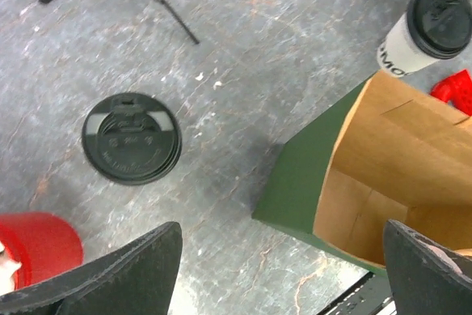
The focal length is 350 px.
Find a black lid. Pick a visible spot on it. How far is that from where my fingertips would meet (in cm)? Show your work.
Where the fingertips would meet: at (280, 228), depth ≈ 14.9 cm
Black lid: at (130, 129), depth ≈ 32.7 cm
Ahead = object depth − fingertip depth = 32.7 − 14.9 = 17.8 cm
Right of the fingertips ≈ -14.3 cm
Down from the fingertips ≈ -6.9 cm
Distance = √(ahead² + right² + down²) = √(17.8² + (-14.3)² + (-6.9)²) = 23.9 cm
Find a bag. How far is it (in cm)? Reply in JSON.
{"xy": [392, 159], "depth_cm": 34.5}
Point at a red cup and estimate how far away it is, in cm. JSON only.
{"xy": [38, 237], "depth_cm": 32.0}
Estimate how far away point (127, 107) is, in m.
0.323
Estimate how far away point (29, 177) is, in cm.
40.6
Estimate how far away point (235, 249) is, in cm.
45.5
